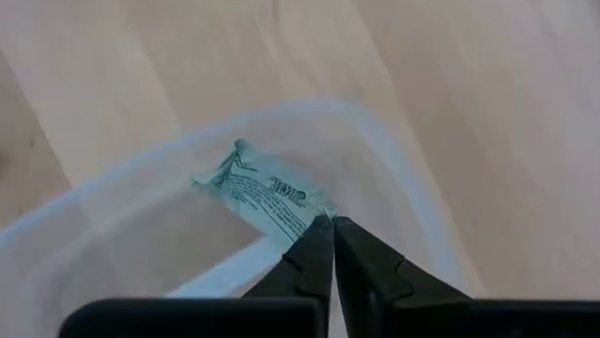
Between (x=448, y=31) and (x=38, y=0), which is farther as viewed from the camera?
(x=448, y=31)

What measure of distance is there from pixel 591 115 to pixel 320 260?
18.3cm

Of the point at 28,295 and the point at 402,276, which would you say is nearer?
the point at 402,276

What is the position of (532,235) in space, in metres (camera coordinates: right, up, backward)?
(0.112, -0.032, -0.160)

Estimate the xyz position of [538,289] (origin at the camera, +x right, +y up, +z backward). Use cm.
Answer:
(11.4, -5.8, -15.9)

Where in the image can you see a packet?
(307, 217)

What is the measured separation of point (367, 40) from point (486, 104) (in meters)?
0.07

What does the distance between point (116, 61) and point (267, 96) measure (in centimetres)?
6.0

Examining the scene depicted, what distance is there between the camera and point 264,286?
0.06 meters

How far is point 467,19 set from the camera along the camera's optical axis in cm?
16.1

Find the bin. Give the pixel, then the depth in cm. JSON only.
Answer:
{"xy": [90, 222], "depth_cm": 12.2}

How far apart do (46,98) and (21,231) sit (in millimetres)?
49

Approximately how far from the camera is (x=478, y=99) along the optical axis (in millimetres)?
159

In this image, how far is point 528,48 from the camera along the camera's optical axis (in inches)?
6.59

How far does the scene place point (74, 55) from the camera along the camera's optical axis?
12.5cm

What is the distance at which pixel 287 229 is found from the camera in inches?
5.17

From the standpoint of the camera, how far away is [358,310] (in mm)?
76

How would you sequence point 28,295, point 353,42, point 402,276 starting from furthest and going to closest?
point 353,42 > point 28,295 > point 402,276

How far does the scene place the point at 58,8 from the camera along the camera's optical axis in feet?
0.41
